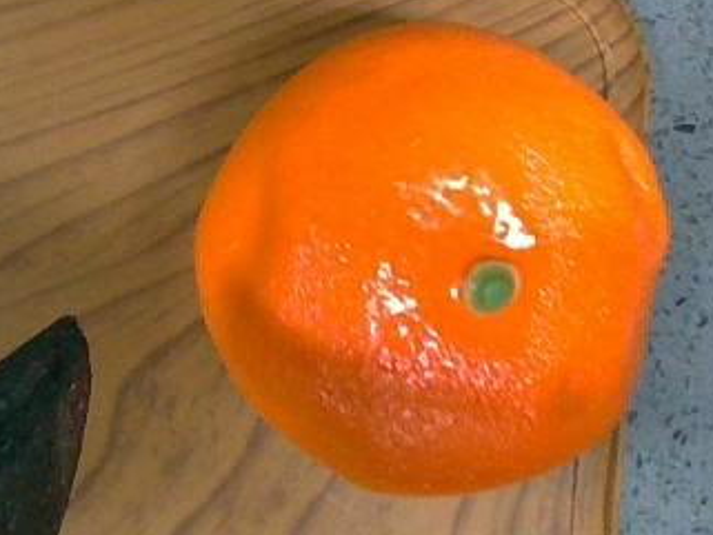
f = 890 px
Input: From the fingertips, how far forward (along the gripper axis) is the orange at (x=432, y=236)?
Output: 2.2 cm
